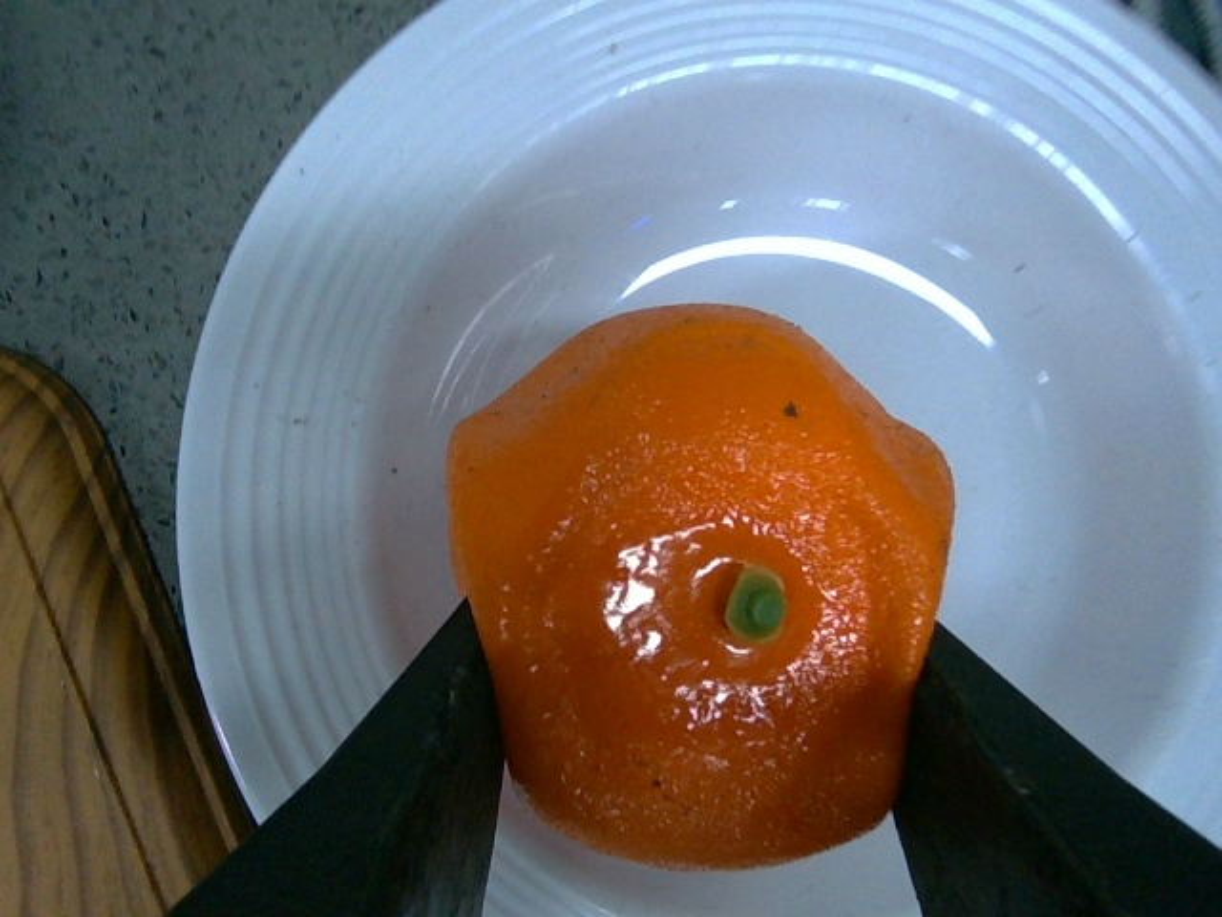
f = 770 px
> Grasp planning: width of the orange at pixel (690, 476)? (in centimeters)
Around 5.4 centimeters
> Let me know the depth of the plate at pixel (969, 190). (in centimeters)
Around 15.2 centimeters
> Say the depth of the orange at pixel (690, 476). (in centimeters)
Around 8.0 centimeters
